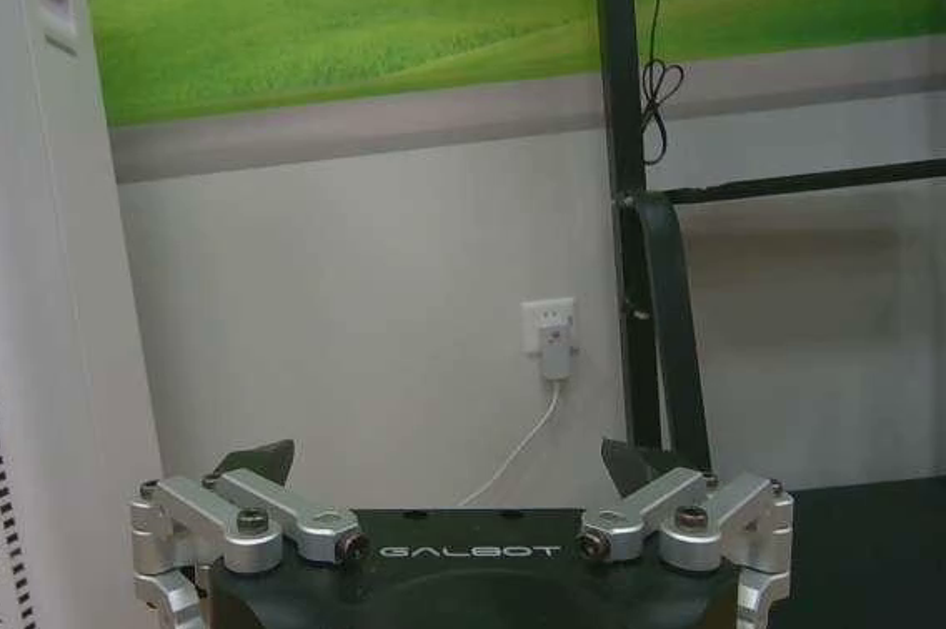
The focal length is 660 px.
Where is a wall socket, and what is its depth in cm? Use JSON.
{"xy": [552, 310], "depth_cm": 103.3}
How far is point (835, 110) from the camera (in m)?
1.010
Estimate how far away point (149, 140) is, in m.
0.989
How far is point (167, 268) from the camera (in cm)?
101.6
